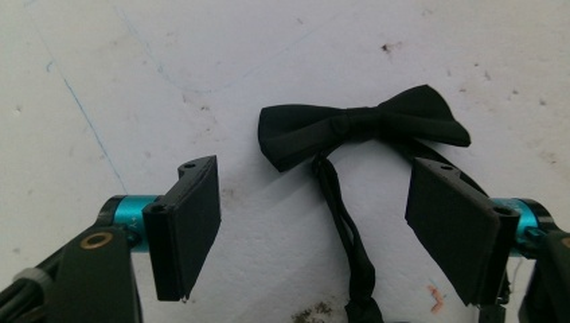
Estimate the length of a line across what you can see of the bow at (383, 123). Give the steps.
Actual size ≈ 9.8 cm
Edge pixels: (258, 141), (451, 114)
Apparent size = √((451 - 258)² + (141 - 114)²) = 195 px
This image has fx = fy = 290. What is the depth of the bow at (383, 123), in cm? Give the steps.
Distance from the camera = focal length · actual size / apparent size = 290 · 9.8 / 195 = 14.6 cm
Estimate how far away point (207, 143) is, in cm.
16.3
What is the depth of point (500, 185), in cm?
14.3
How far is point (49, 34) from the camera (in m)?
0.20
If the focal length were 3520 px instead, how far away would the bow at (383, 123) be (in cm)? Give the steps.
Distance from the camera = focal length · actual size / apparent size = 3520 · 9.8 / 195 = 176.9 cm
